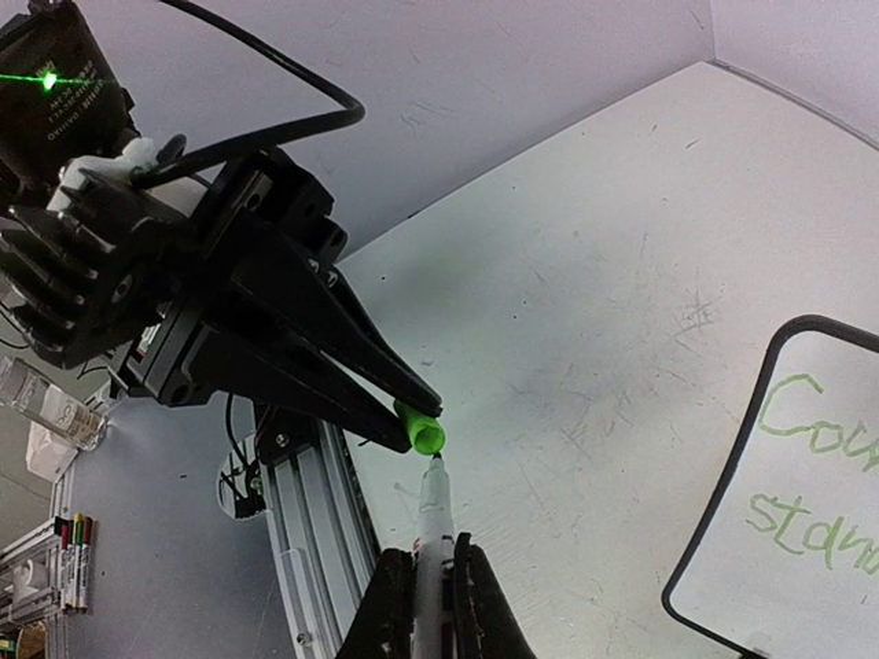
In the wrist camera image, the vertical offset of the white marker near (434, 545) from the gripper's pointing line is 0.7 cm up.
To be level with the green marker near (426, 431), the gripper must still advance 5.8 cm.
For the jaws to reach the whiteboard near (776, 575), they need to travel 17.9 cm right, 10.4 cm down and 4.1 cm forward.
